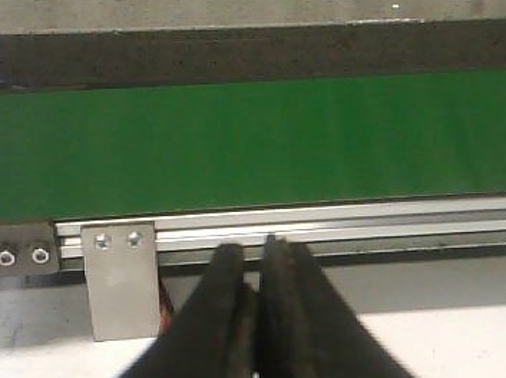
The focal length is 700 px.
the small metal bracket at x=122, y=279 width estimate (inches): 1.3
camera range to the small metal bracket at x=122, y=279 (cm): 33.8
